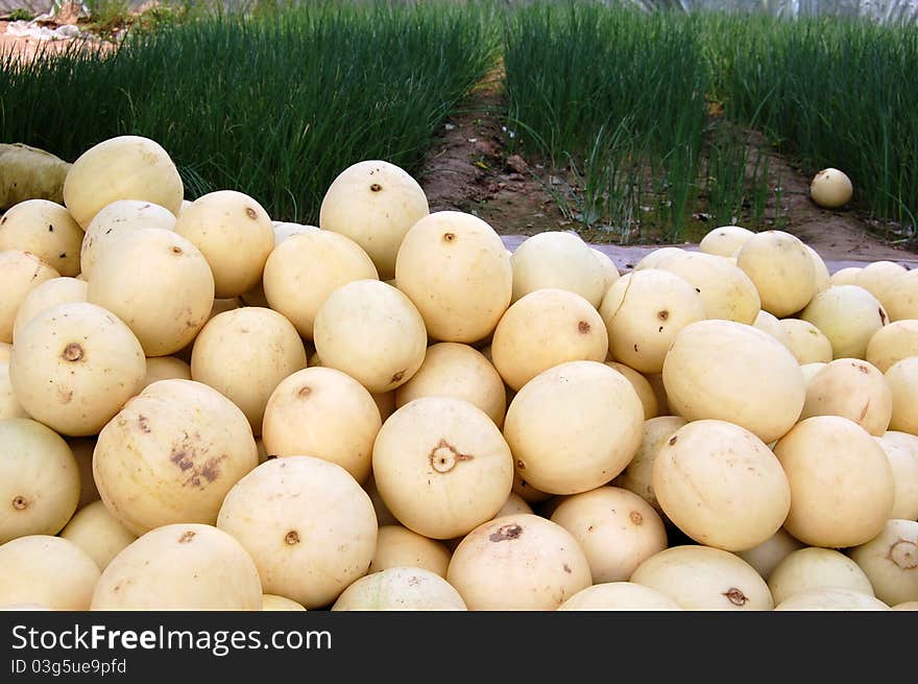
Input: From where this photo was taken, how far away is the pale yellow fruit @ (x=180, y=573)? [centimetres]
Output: approximately 125.9 centimetres
